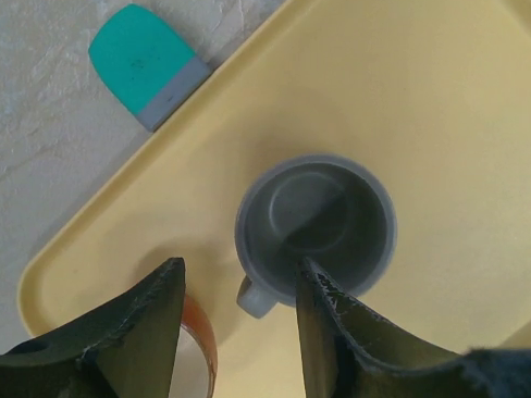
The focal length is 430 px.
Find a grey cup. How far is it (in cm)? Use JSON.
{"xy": [319, 208], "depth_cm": 21.9}
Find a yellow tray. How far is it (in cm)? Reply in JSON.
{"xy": [414, 62], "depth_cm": 21.1}
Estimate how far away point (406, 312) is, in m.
0.23
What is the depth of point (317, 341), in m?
0.09
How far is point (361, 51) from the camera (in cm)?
21.1
